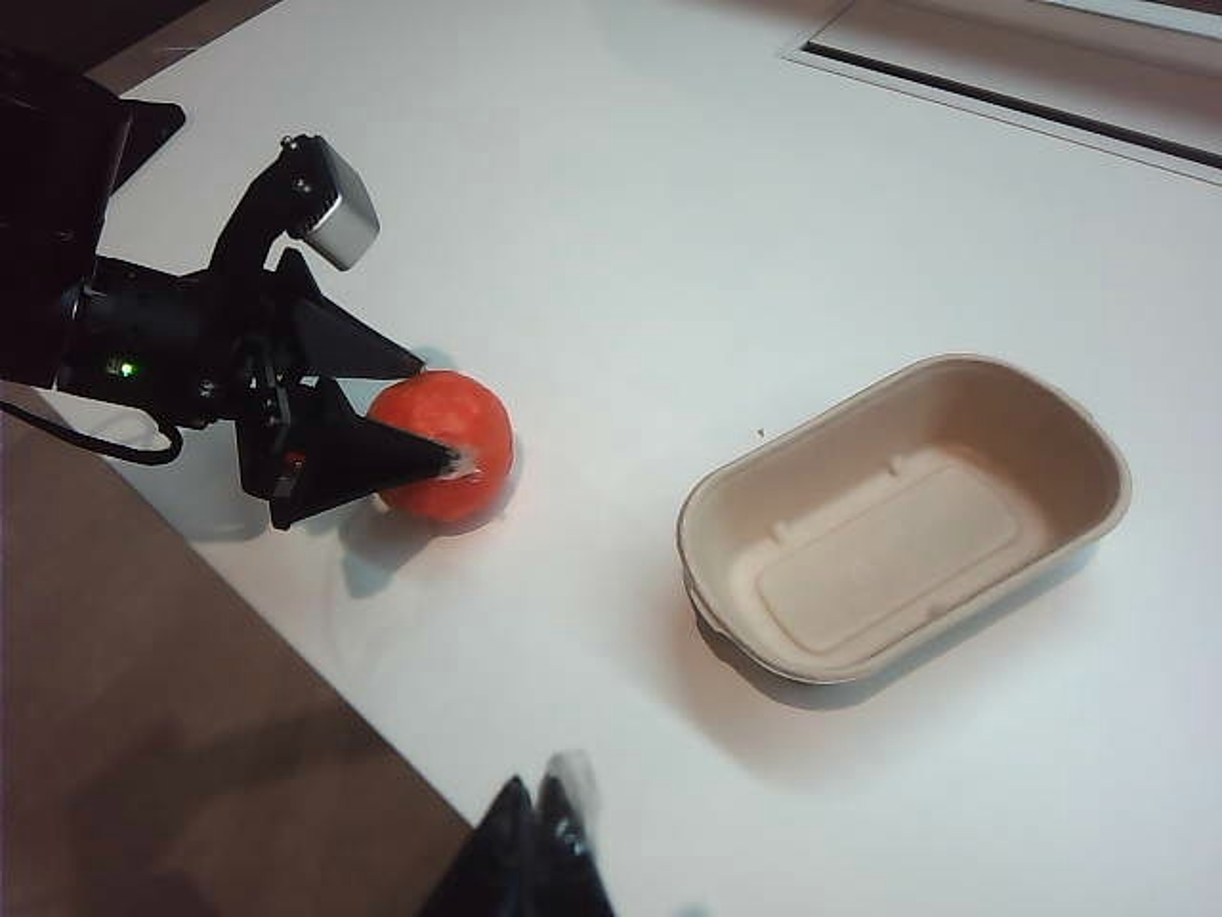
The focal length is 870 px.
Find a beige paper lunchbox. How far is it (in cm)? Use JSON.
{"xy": [881, 524], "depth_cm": 41.8}
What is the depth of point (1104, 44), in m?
0.622
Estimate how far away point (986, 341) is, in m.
0.478
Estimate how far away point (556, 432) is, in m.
0.485
